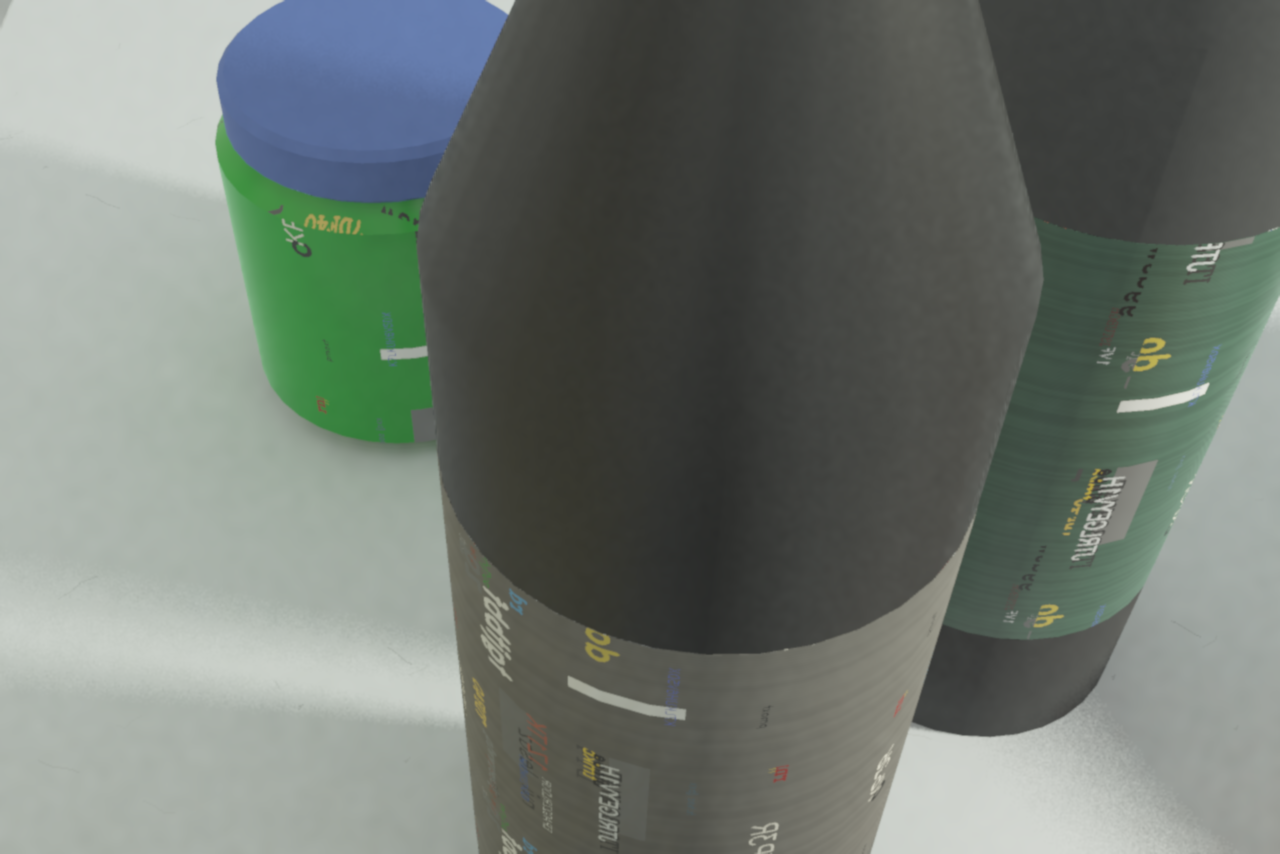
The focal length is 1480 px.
(1) Compare the depth of the jar at pixel (344, 194) and point (772, 17); which is closer to the camera?
Solution: point (772, 17)
(2) please estimate depth for point (526, 228)
[inches]
Solution: 6.1 in
(3) Range to point (1148, 283) (inches)?
Solution: 9.6 in
(4) Looking at this photo, is point (1077, 33) or point (1029, 371) farther from where the picture was taken?
Solution: point (1029, 371)
(5) Distance of point (1097, 607) from the lens (inches)?
Solution: 12.4 in
